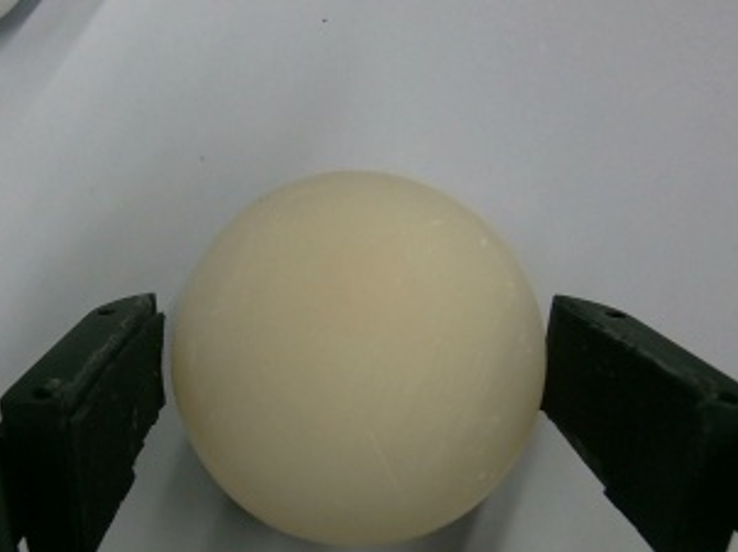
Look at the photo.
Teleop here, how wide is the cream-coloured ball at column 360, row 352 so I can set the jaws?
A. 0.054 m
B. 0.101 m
A
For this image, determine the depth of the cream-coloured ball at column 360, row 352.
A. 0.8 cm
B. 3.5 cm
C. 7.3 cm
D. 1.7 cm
C
